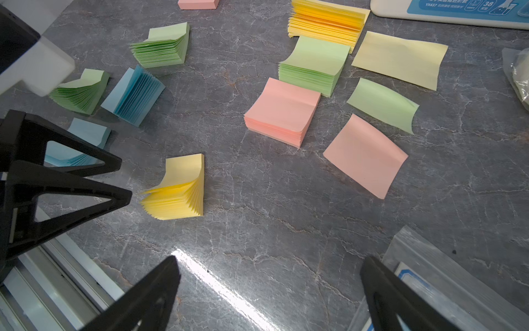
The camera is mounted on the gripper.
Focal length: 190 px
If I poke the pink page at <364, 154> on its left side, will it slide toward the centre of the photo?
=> no
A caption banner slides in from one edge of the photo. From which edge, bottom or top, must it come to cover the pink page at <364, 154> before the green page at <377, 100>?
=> bottom
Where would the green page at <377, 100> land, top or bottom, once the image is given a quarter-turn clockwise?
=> bottom
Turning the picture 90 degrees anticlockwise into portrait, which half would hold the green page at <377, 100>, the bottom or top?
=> top
